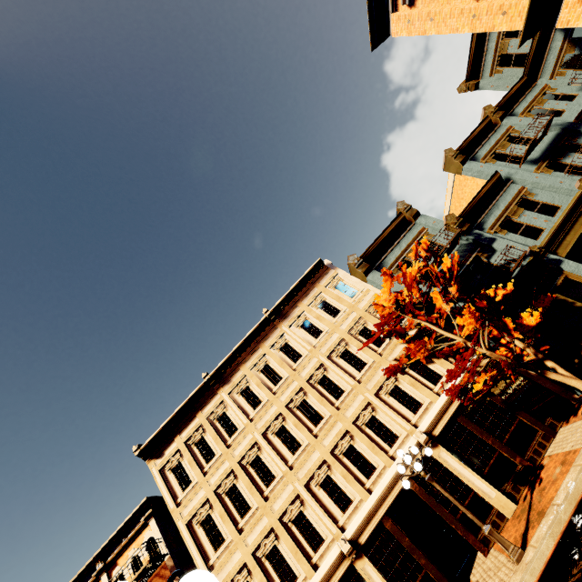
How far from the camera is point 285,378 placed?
1564 cm

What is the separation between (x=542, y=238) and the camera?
14883 mm

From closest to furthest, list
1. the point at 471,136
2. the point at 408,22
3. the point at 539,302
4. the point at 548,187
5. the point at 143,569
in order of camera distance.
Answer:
1. the point at 539,302
2. the point at 143,569
3. the point at 408,22
4. the point at 548,187
5. the point at 471,136

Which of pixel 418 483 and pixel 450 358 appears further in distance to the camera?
pixel 450 358

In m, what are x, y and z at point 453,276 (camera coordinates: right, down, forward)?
(6.98, -0.61, 12.52)

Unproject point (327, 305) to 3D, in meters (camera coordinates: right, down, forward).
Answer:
(2.20, 0.84, 17.36)

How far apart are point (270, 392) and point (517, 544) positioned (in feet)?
34.5

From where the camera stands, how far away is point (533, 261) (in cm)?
1397

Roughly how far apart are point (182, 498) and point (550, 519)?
14.2 metres

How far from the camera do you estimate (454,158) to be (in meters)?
19.0

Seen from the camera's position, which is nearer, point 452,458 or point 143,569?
point 452,458

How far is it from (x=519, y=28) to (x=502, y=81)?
14550 mm

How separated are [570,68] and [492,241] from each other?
51.4ft

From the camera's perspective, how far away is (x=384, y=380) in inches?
548

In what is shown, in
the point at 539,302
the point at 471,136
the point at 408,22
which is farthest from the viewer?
the point at 471,136

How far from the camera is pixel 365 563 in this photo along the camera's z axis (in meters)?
10.8

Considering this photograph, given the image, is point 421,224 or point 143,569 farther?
point 421,224

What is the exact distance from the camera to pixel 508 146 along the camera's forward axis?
18828mm

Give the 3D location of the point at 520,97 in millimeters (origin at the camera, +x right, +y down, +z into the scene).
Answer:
(16632, -13997, 21078)

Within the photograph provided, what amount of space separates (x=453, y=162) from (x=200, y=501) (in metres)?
24.2

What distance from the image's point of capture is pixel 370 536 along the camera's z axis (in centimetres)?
1112

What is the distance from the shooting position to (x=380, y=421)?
43.2 ft

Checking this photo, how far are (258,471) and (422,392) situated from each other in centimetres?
842
